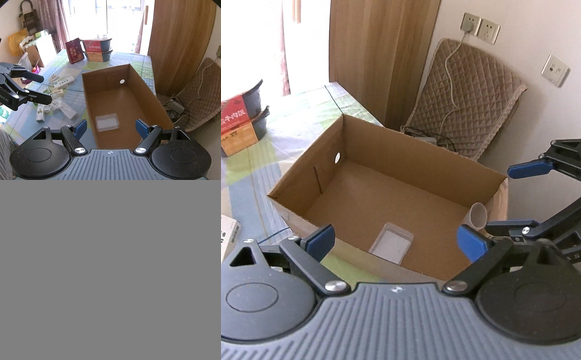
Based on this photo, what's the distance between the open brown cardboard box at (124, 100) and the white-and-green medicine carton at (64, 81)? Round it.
About 34 centimeters.

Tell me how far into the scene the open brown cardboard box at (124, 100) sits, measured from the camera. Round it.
About 47 centimeters.

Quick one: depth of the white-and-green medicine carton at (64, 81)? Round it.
About 53 centimeters.

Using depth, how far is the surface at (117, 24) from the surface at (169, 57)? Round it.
About 126 centimeters.

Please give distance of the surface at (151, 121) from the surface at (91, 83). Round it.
About 29 centimeters.

